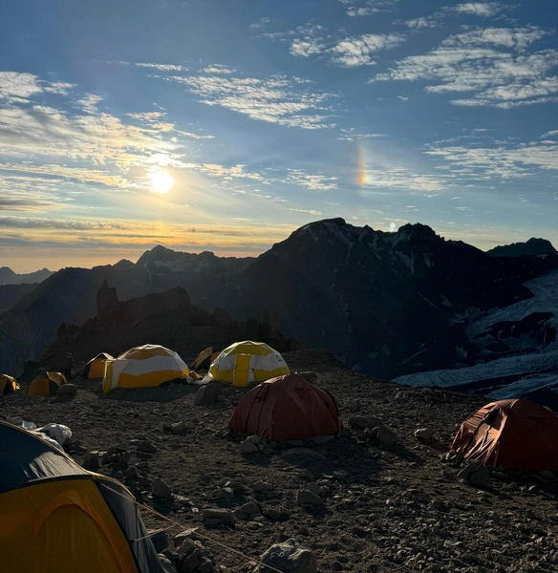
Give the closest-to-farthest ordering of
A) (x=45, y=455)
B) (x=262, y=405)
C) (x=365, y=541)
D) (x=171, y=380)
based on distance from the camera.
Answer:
(x=45, y=455) → (x=365, y=541) → (x=262, y=405) → (x=171, y=380)

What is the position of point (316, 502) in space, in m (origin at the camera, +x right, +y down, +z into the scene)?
(0.73, 4.16, 9.34)

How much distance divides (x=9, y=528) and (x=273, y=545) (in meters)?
3.56

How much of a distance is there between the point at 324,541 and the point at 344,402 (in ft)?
37.1

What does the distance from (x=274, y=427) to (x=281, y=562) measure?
22.9 ft

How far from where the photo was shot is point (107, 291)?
235 feet

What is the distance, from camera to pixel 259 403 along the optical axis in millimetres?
14414

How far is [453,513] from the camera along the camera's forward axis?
911cm

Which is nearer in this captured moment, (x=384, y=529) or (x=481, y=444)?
(x=384, y=529)

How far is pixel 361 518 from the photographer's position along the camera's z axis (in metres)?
8.79

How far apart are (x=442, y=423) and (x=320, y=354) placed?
18517 mm

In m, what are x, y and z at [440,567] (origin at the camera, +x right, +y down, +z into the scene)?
(2.37, 4.12, 7.10)

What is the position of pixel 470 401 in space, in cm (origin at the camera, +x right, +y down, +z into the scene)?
(774, 465, 1962)

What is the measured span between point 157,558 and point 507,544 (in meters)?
5.61

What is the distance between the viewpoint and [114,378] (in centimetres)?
2497

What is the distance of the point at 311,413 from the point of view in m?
14.0

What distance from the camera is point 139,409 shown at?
19.5 meters

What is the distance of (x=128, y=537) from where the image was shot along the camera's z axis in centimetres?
592

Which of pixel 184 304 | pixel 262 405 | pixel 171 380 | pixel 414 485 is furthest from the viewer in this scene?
pixel 184 304

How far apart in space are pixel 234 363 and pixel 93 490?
18.2 m

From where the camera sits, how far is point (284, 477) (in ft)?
35.6

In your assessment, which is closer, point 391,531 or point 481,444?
point 391,531

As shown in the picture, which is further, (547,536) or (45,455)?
(547,536)
